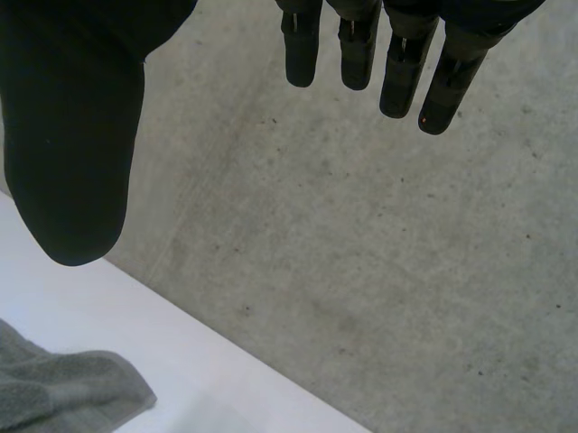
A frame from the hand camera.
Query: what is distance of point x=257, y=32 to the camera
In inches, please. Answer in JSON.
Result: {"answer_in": 26.9}
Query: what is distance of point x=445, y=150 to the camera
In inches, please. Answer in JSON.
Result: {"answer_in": 25.0}
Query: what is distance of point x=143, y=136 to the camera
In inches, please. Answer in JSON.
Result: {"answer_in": 28.8}
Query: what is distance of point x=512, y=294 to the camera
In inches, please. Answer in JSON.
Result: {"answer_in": 24.8}
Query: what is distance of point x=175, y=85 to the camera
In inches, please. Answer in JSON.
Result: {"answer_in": 28.2}
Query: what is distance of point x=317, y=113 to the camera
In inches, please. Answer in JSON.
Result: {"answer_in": 26.4}
